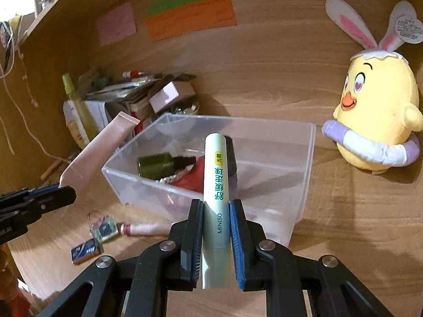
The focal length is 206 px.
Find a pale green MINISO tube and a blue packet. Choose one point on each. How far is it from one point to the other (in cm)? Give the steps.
Pale green MINISO tube: pixel (215, 174), depth: about 12.7 cm
Blue packet: pixel (86, 250), depth: about 22.4 cm
Offset across the image: about 21.5 cm
Depth offset = 22.4 - 12.7 = 9.7 cm
Straight-line distance = sqrt(offset across the image^2 + depth offset^2) = sqrt(21.5^2 + 9.7^2) = 23.6 cm
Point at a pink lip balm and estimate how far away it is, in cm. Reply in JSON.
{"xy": [143, 229], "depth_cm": 24.1}
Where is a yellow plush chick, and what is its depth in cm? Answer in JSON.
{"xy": [380, 114], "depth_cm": 18.4}
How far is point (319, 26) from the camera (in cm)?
26.8
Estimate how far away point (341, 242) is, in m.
0.18
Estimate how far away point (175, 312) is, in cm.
15.8
